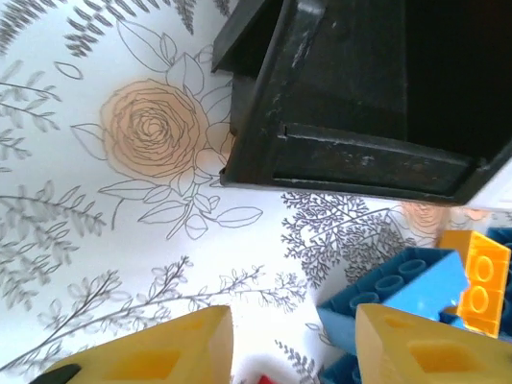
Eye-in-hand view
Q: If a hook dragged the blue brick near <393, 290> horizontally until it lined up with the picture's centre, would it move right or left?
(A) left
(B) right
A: A
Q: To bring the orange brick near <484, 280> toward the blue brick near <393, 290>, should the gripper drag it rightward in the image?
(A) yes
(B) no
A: B
